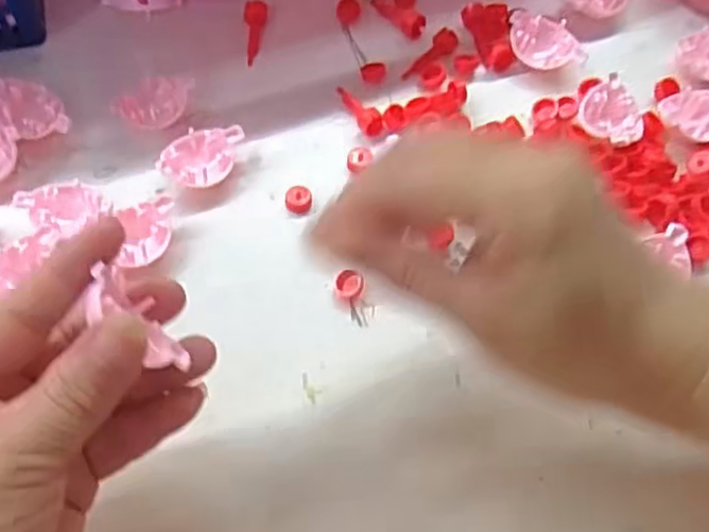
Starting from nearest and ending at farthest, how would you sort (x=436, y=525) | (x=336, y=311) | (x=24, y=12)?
(x=436, y=525)
(x=336, y=311)
(x=24, y=12)

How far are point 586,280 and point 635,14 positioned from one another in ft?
0.859

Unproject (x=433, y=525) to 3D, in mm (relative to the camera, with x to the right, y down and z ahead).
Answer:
(29, 97, 266)

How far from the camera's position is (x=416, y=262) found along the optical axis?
8.47 inches

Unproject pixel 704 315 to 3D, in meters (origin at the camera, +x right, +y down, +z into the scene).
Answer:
(0.103, 0.015, 0.223)

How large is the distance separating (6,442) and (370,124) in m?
0.223

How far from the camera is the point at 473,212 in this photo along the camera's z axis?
0.679 feet

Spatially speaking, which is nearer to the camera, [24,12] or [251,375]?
[251,375]

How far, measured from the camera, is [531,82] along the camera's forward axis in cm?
38.0

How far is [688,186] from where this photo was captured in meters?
0.342

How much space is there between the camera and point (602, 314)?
8.12 inches

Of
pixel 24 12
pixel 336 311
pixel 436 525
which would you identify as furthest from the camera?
pixel 24 12

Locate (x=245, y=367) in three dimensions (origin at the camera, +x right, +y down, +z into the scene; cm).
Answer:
(-4.6, 4.3, 29.2)

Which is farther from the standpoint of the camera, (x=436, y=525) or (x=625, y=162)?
(x=625, y=162)

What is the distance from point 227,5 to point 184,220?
0.139 meters

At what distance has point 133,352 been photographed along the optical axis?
0.633 ft

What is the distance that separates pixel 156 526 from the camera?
0.847ft

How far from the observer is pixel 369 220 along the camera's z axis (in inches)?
8.53

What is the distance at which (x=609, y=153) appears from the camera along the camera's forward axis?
1.136ft

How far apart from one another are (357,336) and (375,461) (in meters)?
0.053

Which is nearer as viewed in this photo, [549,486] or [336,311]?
[549,486]

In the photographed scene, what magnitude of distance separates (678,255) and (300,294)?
0.162 m

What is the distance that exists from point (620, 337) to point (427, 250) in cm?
6.0
